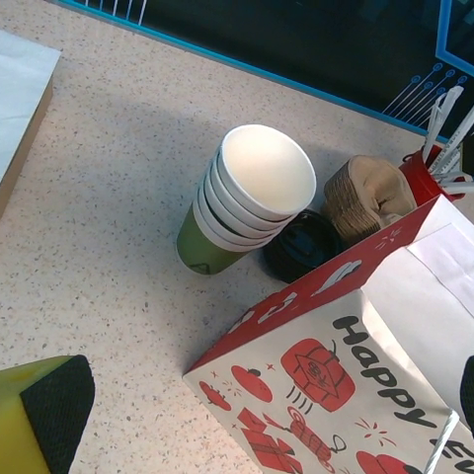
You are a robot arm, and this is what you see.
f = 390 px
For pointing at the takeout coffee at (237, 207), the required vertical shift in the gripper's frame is down.
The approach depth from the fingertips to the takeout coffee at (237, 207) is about 0.21 m.
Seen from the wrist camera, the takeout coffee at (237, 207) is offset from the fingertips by 0.03 m left.
